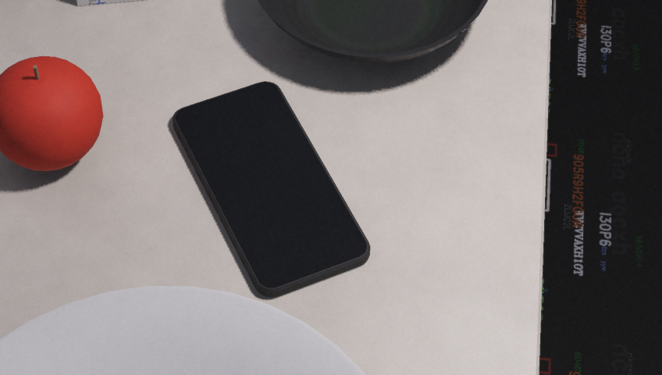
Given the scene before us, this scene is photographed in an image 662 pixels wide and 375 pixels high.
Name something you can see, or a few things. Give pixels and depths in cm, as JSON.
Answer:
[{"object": "phone", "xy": [270, 189], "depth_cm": 88.9}]

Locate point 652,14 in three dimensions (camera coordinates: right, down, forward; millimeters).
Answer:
(430, -231, 1973)

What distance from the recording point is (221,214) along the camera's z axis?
0.878 meters

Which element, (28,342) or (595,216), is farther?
(595,216)

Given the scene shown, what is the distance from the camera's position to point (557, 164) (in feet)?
5.956

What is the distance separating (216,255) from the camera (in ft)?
2.852

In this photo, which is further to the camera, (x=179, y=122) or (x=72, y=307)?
(x=179, y=122)

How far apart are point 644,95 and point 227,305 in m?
1.174

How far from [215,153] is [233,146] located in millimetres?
12

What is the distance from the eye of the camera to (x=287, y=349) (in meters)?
0.810

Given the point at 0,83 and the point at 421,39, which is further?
the point at 421,39

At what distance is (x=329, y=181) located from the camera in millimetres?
894

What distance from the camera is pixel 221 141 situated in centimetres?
91.1

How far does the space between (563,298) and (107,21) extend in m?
0.863

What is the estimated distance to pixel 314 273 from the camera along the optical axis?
85.3 cm

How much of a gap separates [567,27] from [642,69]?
0.115 meters

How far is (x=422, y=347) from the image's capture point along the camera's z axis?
2.739 feet

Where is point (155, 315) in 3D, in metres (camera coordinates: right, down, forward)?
(-0.097, 0.071, 0.821)
